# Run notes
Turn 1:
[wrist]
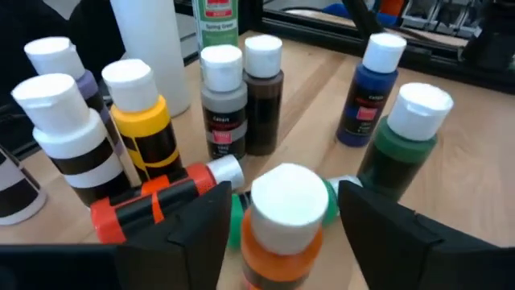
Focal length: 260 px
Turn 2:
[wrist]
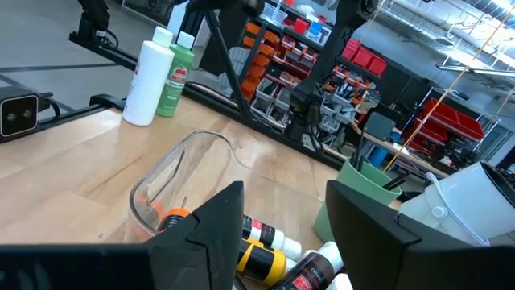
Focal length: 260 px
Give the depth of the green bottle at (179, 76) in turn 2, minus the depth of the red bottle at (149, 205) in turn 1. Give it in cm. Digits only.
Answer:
32.8
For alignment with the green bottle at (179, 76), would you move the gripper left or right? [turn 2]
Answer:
left
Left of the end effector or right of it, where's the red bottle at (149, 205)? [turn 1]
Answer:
left
